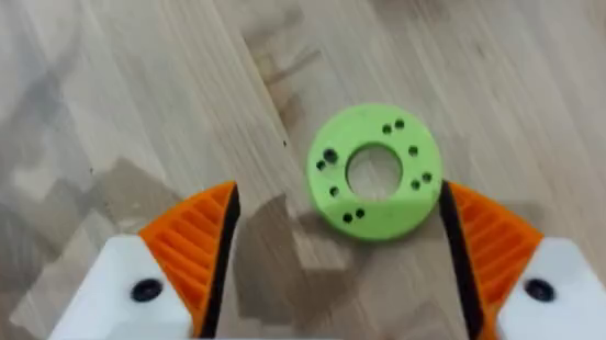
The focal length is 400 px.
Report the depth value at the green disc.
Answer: Around 27.4 cm.
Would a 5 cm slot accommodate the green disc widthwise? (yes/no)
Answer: no
